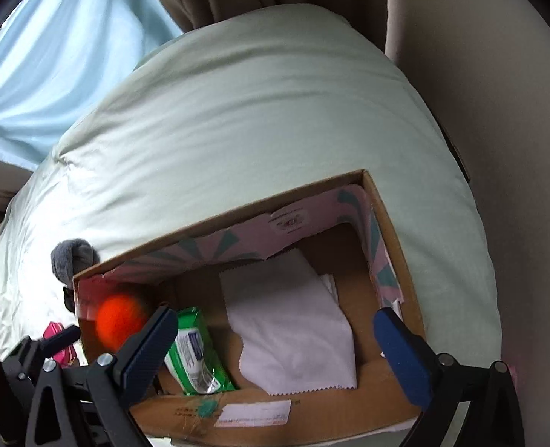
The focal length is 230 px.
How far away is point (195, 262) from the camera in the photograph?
0.216 meters

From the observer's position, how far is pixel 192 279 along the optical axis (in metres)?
0.249

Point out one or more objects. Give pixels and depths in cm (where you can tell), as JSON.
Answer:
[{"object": "grey sock ball", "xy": [74, 258]}, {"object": "green wipes pack", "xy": [194, 354], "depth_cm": 19.0}, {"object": "pale cloth", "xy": [292, 326], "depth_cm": 19.7}, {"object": "pink pouch", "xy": [68, 356]}, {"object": "wall", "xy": [500, 99]}, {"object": "orange pompom toy", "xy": [121, 320], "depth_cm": 18.8}]

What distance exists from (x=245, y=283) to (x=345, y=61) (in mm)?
348

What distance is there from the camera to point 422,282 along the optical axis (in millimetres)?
191

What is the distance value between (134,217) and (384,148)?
0.355m

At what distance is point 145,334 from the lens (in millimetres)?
79

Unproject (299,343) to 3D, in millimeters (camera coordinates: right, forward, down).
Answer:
(22, 186, 106)

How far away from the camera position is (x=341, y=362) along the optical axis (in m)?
0.160

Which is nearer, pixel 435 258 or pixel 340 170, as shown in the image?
pixel 435 258

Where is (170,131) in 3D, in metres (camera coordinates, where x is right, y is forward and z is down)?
(-0.168, 0.328, -0.152)

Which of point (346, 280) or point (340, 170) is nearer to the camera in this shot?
point (346, 280)

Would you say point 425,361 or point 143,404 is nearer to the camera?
point 425,361

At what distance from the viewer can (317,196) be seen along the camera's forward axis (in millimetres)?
152

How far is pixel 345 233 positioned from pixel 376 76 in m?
0.245

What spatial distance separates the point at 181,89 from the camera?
350mm

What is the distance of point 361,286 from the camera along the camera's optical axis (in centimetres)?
19.8

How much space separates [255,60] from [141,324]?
41.8cm
